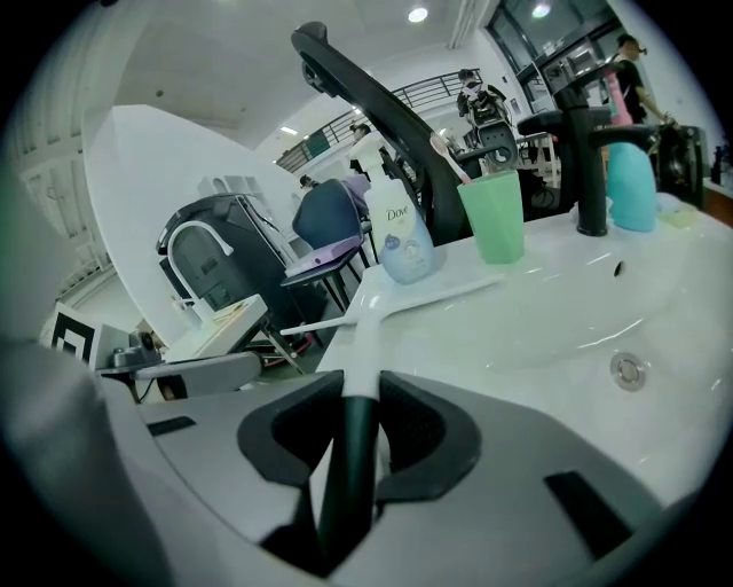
From the lens, the white blade near (401,306) is about 0.177 m away.
The camera is separated from point (506,300) by 0.124 m.
Measured from the camera, point (432,227) is 0.339 m away.
Of point (274,189) and point (479,315), the camera is closer to point (479,315).
Point (411,196) appears at a camera distance of 0.410 m.
